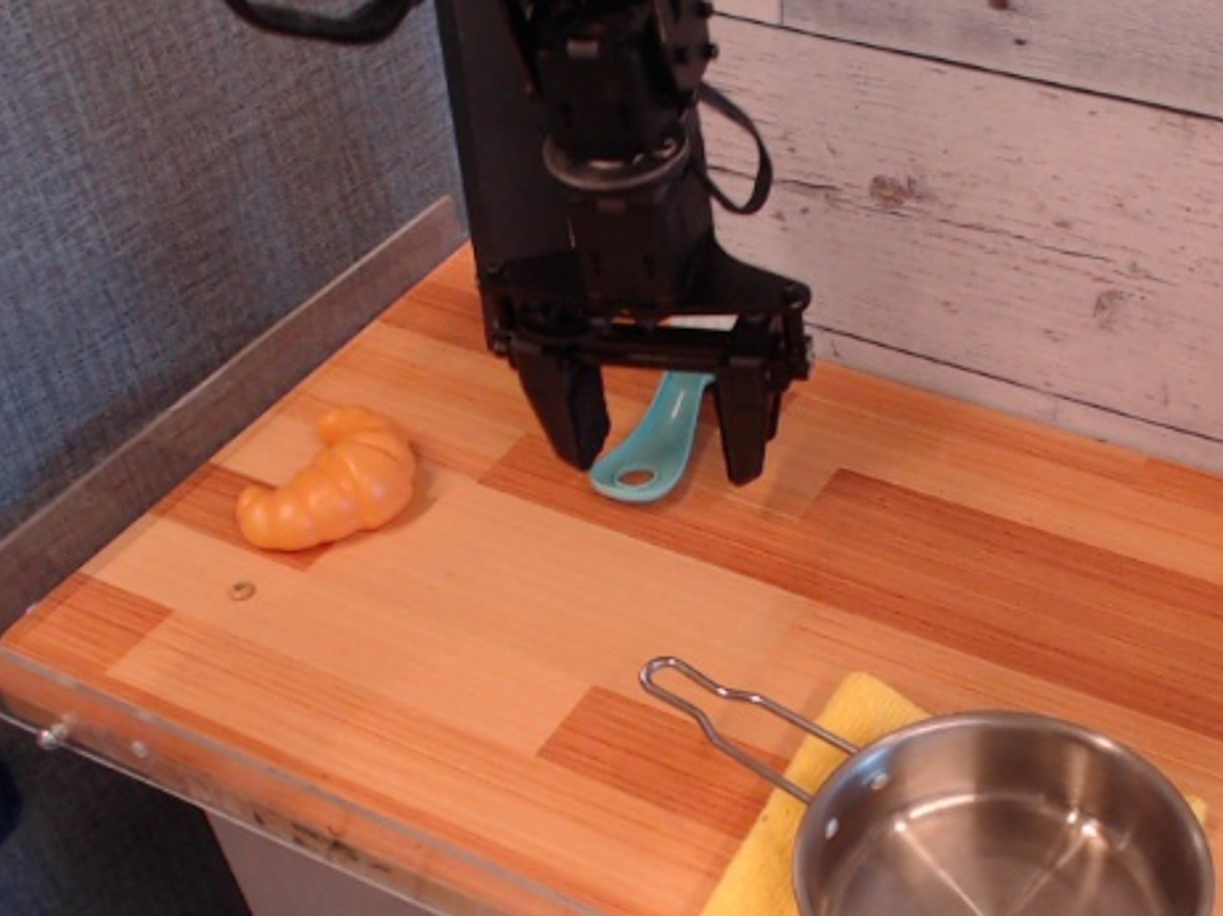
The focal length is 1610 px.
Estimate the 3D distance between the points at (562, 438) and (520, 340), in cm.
3.9
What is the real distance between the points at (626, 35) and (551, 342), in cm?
10.3
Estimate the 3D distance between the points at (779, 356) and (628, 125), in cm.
8.5
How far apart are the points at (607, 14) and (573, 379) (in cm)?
12.1
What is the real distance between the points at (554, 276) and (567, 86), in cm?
7.1
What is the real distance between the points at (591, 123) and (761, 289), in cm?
7.1
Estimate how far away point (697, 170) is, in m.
0.48
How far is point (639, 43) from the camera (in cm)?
41.7
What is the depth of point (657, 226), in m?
0.45
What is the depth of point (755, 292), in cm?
47.4
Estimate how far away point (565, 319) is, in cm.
50.0
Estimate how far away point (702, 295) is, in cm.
47.5
